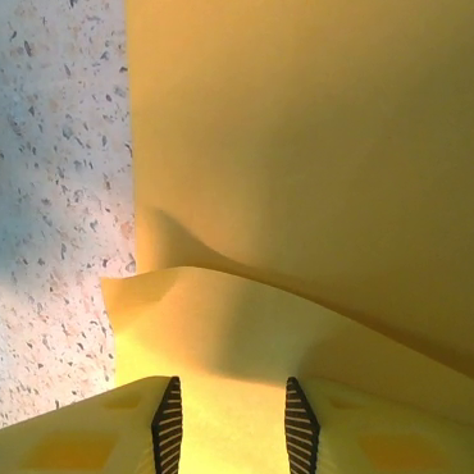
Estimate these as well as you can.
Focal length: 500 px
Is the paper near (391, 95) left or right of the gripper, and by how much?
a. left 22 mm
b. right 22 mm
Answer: b. right 22 mm
